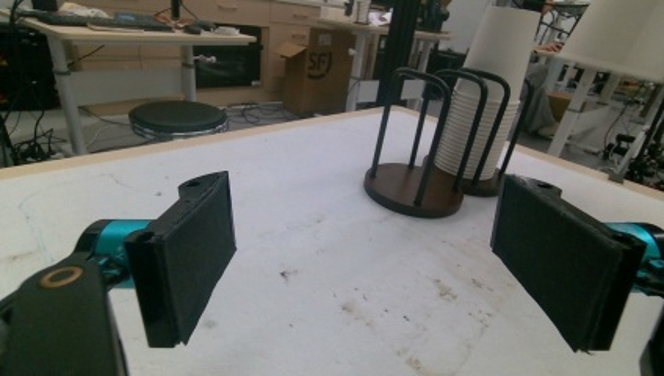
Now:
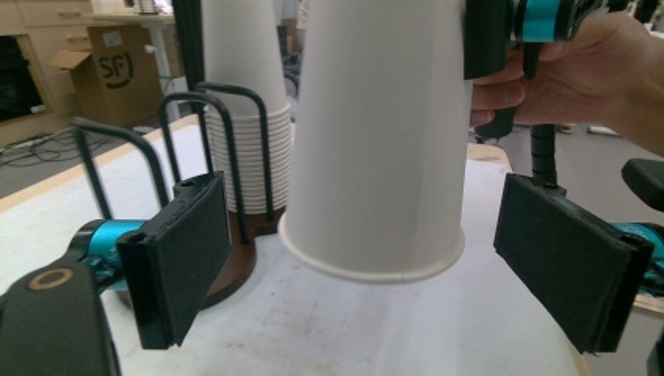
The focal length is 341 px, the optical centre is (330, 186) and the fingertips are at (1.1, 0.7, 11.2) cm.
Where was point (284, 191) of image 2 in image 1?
[491, 167]
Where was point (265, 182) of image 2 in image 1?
[482, 155]
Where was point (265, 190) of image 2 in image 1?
[479, 161]
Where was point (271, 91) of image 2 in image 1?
[516, 85]
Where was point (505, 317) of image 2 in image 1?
out of view
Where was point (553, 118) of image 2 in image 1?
out of view
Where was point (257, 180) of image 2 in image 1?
[478, 152]
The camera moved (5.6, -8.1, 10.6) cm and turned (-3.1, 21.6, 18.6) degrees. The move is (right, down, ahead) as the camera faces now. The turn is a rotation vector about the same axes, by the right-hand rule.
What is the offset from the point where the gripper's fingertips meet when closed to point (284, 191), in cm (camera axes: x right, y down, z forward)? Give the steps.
Same point in image 1: (491, 167)
Lens distortion: small
With the camera's turn undone = (491, 167) rotated by (3.1, -21.6, -18.6) degrees = (339, 125)
Parallax in y = 125 - 191 = -66 px
Pixels from centre = 125 - 186 = -61 px
Depth = (focal length × move down - pixels from centre × move ahead) / parallax = (341 × (-8.1) - (-61) × 10.6) / (-66) = (-2762.1 - (-646.6)) / (-66) = -2115.5 / (-66) = 32.1 cm
Right of the camera = (x - centre x) × depth / focal length = (284 - 330) × 32.1 / 341 = -4.3 cm
Down from the camera = (y - centre y) × depth / focal length = (191 - 186) × 32.1 / 341 = 0.5 cm
From the fingertips = (right, down, depth) - fingertips = (-4.3, 0.5, 32.1) - (1.1, 0.7, 11.2) = (-5.4, -0.2, 20.9) cm
Between the fingers? no
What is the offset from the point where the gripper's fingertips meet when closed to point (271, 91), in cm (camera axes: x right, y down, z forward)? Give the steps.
Same point in image 1: (516, 85)
Lens distortion: small
With the camera's turn undone = (516, 85) rotated by (3.1, -21.6, -18.6) degrees = (336, 46)
Parallax in x = 336 - 271 = 65 px
Pixels from centre = 336 - 330 = 6 px
Depth = (focal length × move right - pixels from centre × move ahead) / parallax = (341 × 5.6 - 6 × 10.6) / 65 = (1909.6 - 63.6) / 65 = 1846 / 65 = 28.4 cm
Right of the camera = (x - centre x) × depth / focal length = (271 - 330) × 28.4 / 341 = -4.9 cm
Down from the camera = (y - centre y) × depth / focal length = (91 - 186) × 28.4 / 341 = -7.9 cm
From the fingertips = (right, down, depth) - fingertips = (-4.9, -7.9, 28.4) - (1.1, 0.7, 11.2) = (-6.0, -8.6, 17.2) cm
Between the fingers? no
